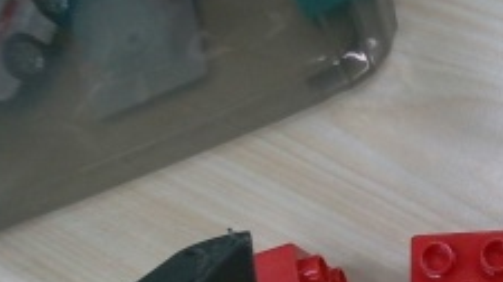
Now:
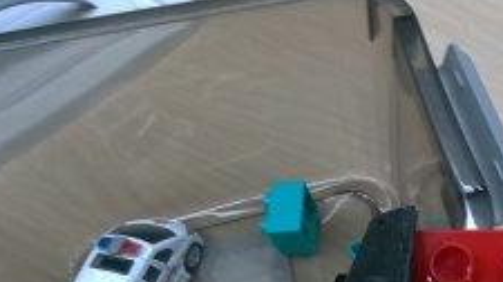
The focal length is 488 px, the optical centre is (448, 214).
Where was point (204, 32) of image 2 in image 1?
out of view
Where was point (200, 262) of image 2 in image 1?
[70, 10]
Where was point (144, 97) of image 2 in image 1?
out of view
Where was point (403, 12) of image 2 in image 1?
out of view
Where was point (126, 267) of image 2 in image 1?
out of view
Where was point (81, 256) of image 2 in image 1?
out of view
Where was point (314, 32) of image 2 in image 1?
out of view
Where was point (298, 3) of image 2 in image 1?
out of view
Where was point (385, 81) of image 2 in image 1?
out of view
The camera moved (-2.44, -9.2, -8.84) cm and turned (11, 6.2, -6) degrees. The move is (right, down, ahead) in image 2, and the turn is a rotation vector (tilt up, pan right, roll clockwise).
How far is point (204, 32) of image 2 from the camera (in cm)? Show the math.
Same point in image 1: out of view, so can't triangulate
Depth ≈ 21.8 cm
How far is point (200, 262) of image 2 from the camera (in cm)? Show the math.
Same point in image 1: (70, 10)
Lens distortion: small
Without the rotation = (70, 10) rotated by (-11, -6.2, 6) degrees = (29, 59)
Parallax in y = 59 - 262 = -203 px
Pixels from centre = 59 - 214 = -155 px
Depth = (focal length * move down - pixels from centre * move ahead) / parallax = (488 * (-9.2) - (-155) * (-8.84)) / (-203) = (-4489.6 - 1370.2) / (-203) = -5859.8 / (-203) = 28.9 cm
